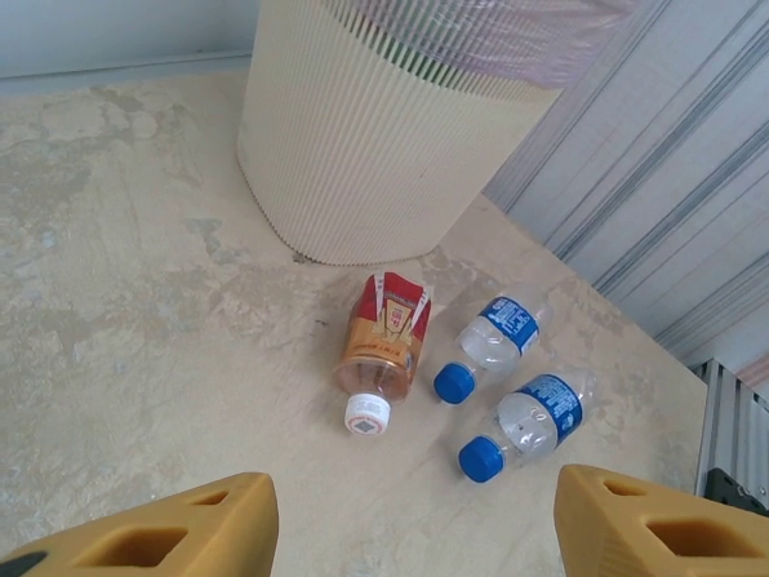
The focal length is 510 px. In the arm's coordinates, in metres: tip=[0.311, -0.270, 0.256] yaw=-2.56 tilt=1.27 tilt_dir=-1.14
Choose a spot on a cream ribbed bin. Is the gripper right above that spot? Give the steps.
Cream ribbed bin: at (368, 151)
Going straight down, the gripper lands: below the image
Gap right in the image ~ 0.011 m
Gap up in the image ~ 0.305 m
Image right, in the arm's axes = (cos(yaw), sin(yaw)) = (cos(-2.56), sin(-2.56)) = (-0.836, -0.549)
Image up, in the arm's axes = (-sin(yaw), cos(yaw)) = (0.549, -0.836)
Move = gap right * image right + gap up * image up = 0.011 * (-0.836, -0.549) + 0.305 * (0.549, -0.836) = (0.158, -0.261) m
Goal = tip + move = (0.311, -0.270) + (0.158, -0.261) = (0.469, -0.531) m
Length of the move = sqrt(0.158**2 + (-0.261)**2) = 0.305 m
Lined up (within 0.02 m)? 0.305 >= 0.02, so no
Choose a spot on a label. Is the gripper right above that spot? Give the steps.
Label: at (511, 319)
Going straight down, the gripper lands: below the image
Gap right in the image ~ 0.184 m
Gap up in the image ~ 0.270 m
Image right, in the arm's axes = (cos(yaw), sin(yaw)) = (cos(-2.56), sin(-2.56)) = (-0.836, -0.549)
Image up, in the arm's axes = (-sin(yaw), cos(yaw)) = (0.549, -0.836)
Move = gap right * image right + gap up * image up = 0.184 * (-0.836, -0.549) + 0.270 * (0.549, -0.836) = (-0.006, -0.327) m
Goal = tip + move = (0.311, -0.270) + (-0.006, -0.327) = (0.305, -0.597) m
Length of the move = sqrt((-0.006)**2 + (-0.327)**2) = 0.327 m
Lined up (within 0.02 m)? 0.327 >= 0.02, so no
